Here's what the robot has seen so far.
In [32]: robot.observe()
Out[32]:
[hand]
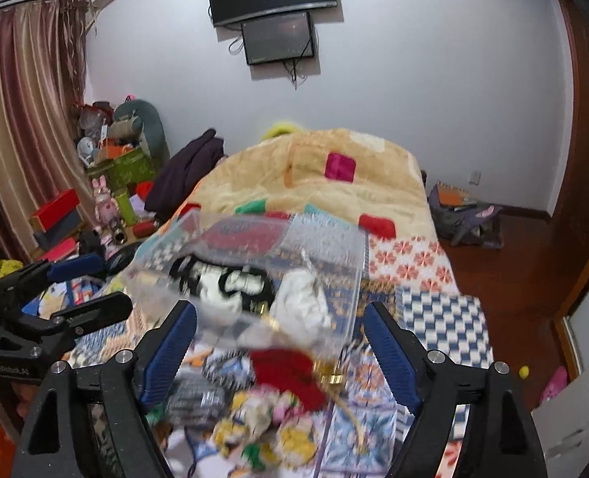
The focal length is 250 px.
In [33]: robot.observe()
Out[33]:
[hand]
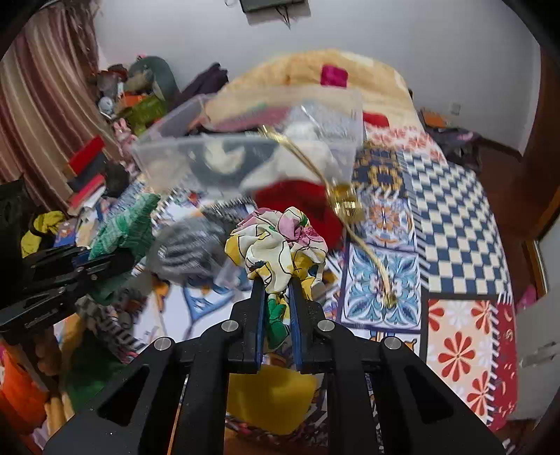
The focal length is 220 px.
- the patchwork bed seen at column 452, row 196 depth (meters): 0.19
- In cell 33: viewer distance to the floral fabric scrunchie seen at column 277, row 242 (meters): 0.12
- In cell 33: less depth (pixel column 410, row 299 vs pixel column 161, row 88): pixel column 410, row 299
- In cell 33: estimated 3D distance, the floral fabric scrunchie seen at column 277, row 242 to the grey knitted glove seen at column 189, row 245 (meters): 0.07
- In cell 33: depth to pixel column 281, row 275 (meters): 0.11
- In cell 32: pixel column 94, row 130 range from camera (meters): 1.39
